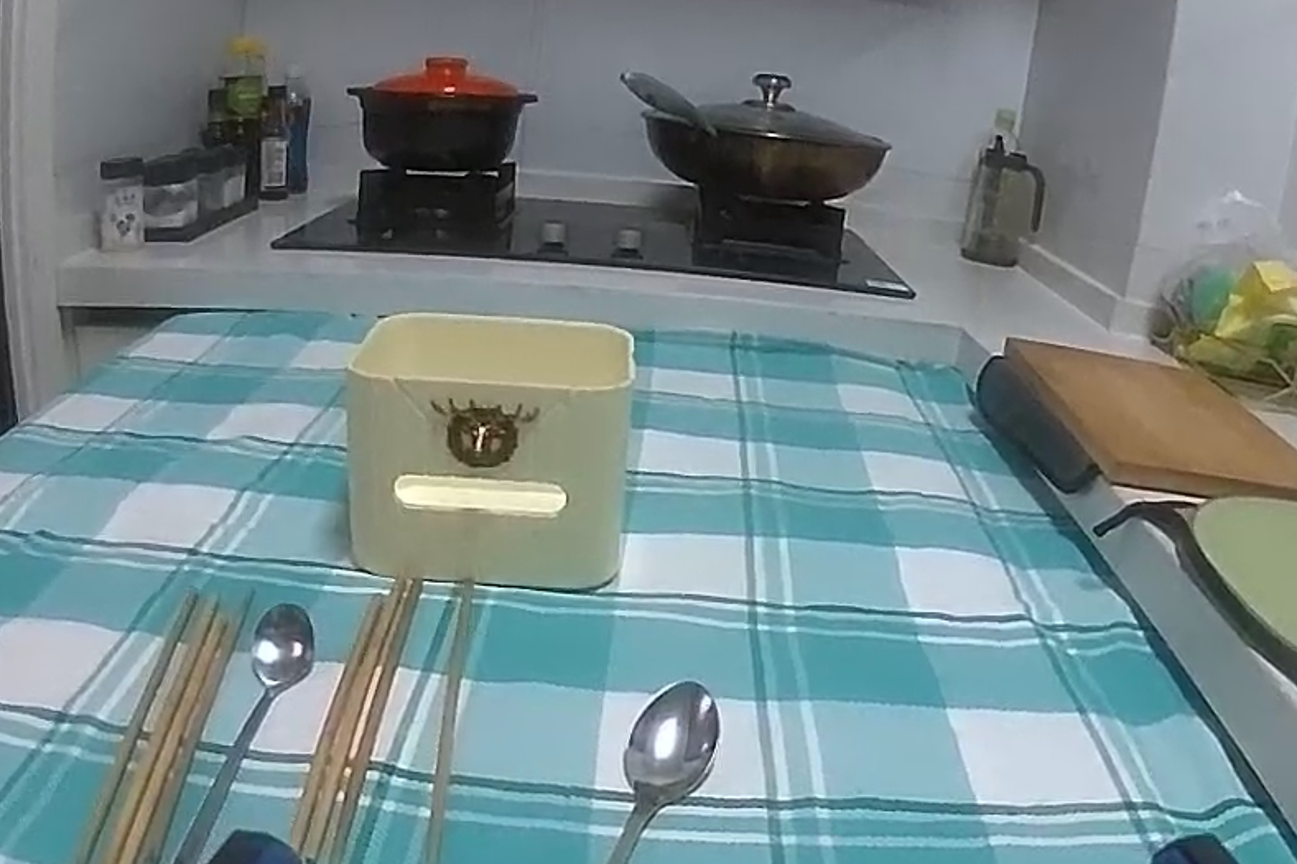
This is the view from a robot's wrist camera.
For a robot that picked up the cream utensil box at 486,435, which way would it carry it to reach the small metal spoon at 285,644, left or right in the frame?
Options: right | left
left
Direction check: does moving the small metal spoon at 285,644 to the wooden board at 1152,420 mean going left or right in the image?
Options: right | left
right
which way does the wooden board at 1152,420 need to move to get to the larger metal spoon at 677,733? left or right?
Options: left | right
left
